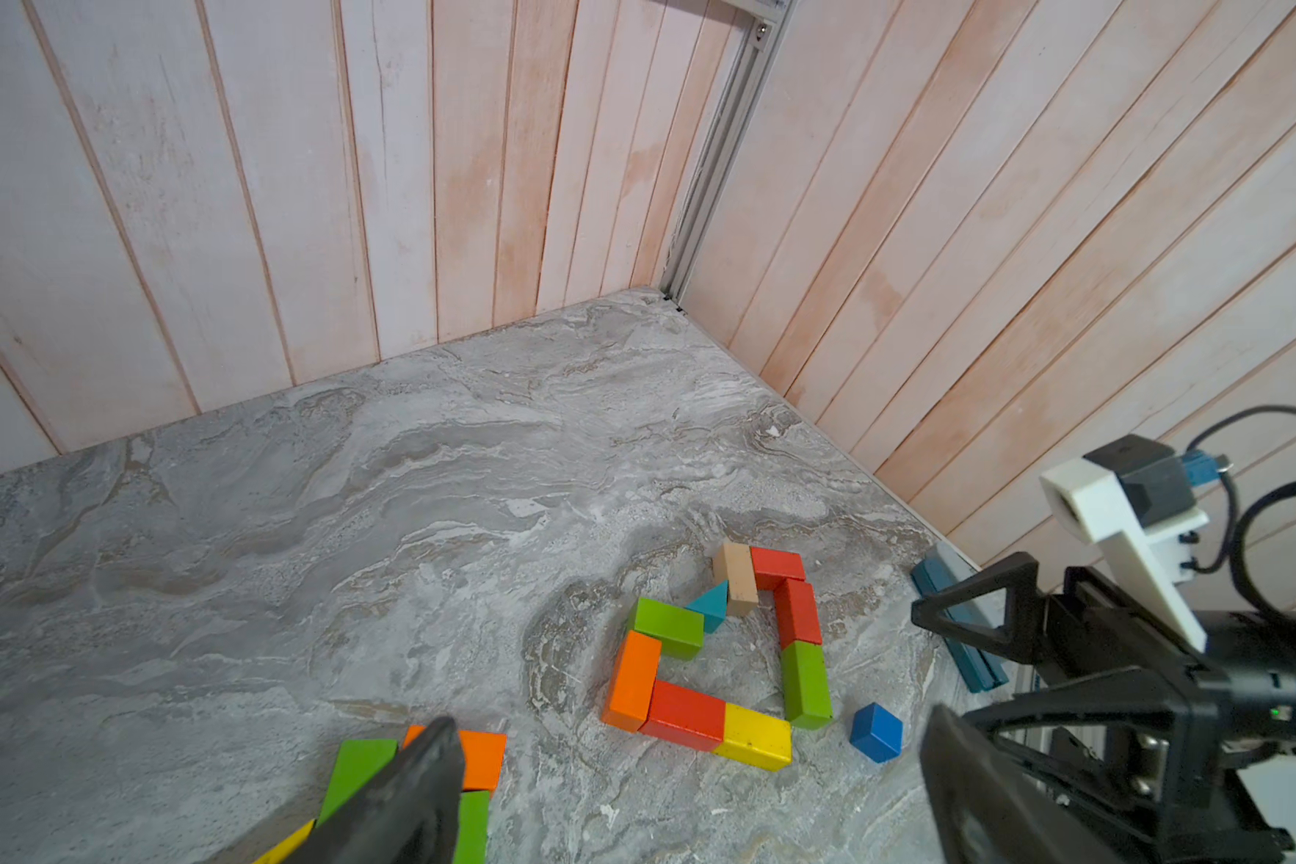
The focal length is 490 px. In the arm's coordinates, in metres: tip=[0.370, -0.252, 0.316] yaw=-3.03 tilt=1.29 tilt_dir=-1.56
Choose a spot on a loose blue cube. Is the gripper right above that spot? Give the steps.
Loose blue cube: at (876, 731)
Spot straight below the gripper: below the picture
Gap right in the picture ≈ 0.265 m
Gap up in the picture ≈ 0.112 m
Picture right, in the arm's axes = (cos(yaw), sin(yaw)) = (cos(-3.03), sin(-3.03)) = (-0.994, -0.111)
Picture up, in the arm's axes = (-sin(yaw), cos(yaw)) = (0.111, -0.994)
Move = gap right * picture right + gap up * picture up = 0.265 * (-0.994, -0.111) + 0.112 * (0.111, -0.994) = (-0.251, -0.141) m
Target = tip + move = (0.370, -0.252) + (-0.251, -0.141) = (0.119, -0.393) m
Distance to move = sqrt((-0.251)^2 + (-0.141)^2) = 0.288 m
Lined up (within 0.02 m)? 0.288 >= 0.02, so no
